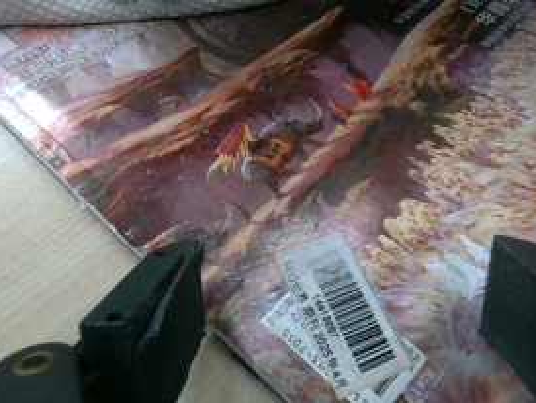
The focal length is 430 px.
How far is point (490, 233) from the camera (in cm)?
11.5
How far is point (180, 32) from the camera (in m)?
0.165
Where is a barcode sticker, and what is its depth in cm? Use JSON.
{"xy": [355, 341], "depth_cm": 10.0}
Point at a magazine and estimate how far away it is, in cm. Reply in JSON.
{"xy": [333, 135], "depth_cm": 13.4}
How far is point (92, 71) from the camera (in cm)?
15.3
